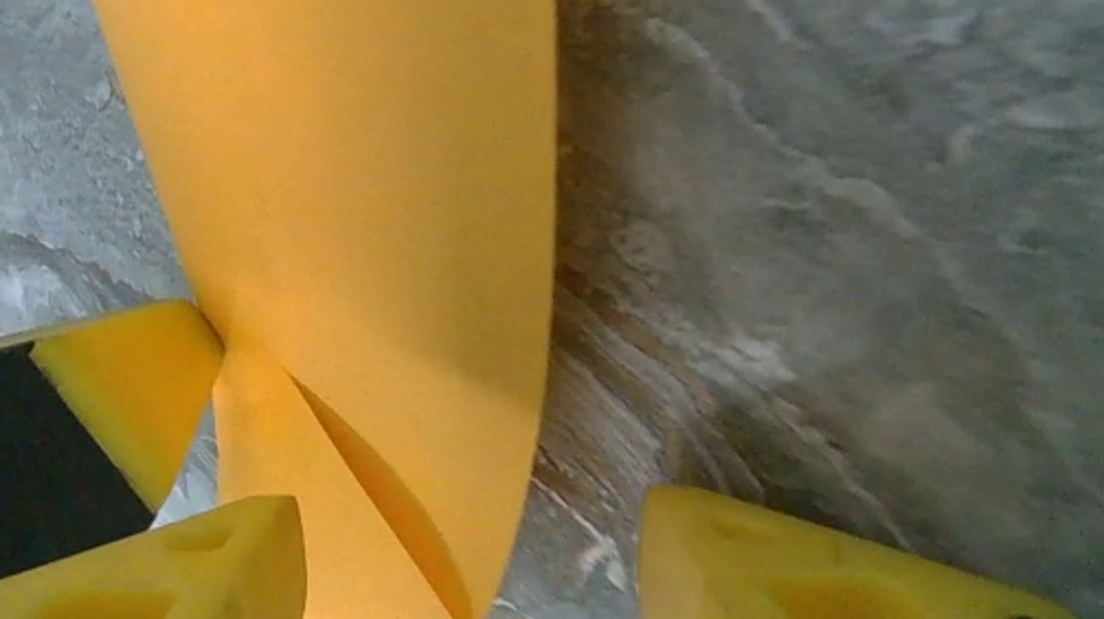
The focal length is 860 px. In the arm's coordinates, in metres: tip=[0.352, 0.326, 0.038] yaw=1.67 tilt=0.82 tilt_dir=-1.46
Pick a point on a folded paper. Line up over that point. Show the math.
Folded paper: at (352, 75)
Going straight down, the gripper lands at: (583, 450)
Offset right in the image ≈ -0.033 m
Offset up in the image ≈ 0.041 m
Image right, in the arm's axes = (cos(yaw), sin(yaw)) = (cos(1.67), sin(1.67)) = (-0.099, 0.995)
Image up, in the arm's axes = (-sin(yaw), cos(yaw)) = (-0.995, -0.099)
Move = offset right × image right + offset up × image up = -0.033 × (-0.099, 0.995) + 0.041 × (-0.995, -0.099) = (-0.038, -0.037) m
Goal = tip + move = (0.352, 0.326) + (-0.038, -0.037) = (0.314, 0.289) m
Distance to move = √((-0.038)² + (-0.037)²) = 0.053 m
Lined up already (within 0.02 m)? 0.053 ≥ 0.02, so no
